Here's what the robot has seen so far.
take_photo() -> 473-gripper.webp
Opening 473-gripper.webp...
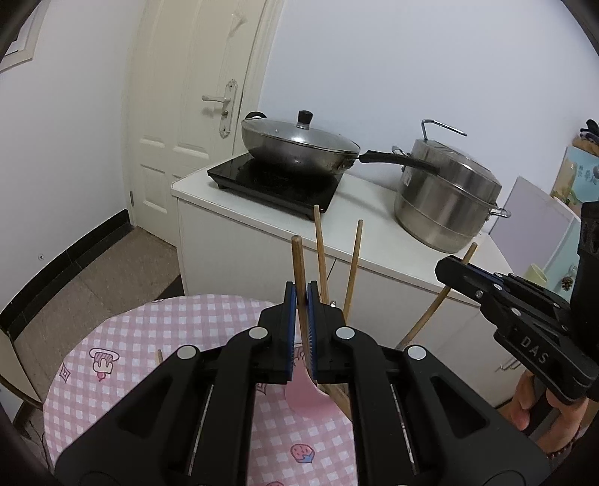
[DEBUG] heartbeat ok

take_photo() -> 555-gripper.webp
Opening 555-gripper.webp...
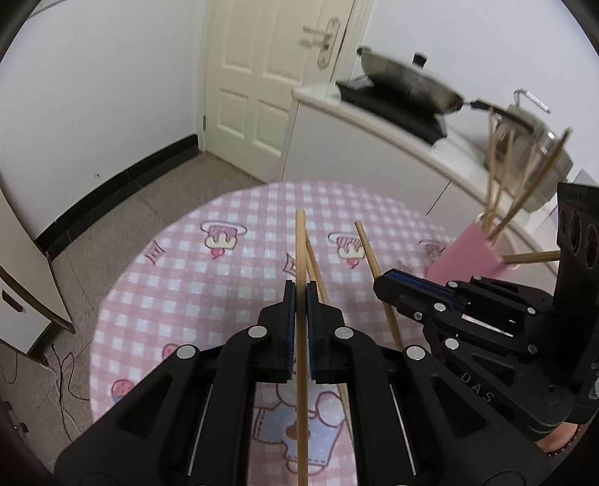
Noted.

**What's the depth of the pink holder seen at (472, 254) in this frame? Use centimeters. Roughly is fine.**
20 cm

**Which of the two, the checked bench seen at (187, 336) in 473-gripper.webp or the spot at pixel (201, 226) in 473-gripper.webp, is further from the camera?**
the spot at pixel (201, 226) in 473-gripper.webp

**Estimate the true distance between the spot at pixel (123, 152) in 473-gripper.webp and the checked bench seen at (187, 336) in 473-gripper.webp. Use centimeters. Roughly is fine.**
145 cm

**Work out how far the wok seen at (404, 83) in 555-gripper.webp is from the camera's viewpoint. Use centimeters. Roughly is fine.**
42 cm

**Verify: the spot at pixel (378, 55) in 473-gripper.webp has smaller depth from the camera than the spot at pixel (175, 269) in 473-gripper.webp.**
yes

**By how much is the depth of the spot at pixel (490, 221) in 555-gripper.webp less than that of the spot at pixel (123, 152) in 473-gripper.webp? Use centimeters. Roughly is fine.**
89 cm

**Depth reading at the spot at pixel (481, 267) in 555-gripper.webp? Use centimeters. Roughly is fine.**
19 cm

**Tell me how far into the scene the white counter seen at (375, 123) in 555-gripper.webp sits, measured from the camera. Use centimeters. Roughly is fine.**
43 cm

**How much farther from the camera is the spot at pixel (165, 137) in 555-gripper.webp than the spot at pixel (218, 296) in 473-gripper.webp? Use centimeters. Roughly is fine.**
91 cm

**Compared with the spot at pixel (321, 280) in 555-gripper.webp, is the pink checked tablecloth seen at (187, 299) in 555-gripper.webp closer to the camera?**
yes

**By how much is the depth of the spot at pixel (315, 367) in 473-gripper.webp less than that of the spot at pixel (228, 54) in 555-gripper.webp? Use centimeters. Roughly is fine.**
90 cm

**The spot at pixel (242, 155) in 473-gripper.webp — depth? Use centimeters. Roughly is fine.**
61 cm

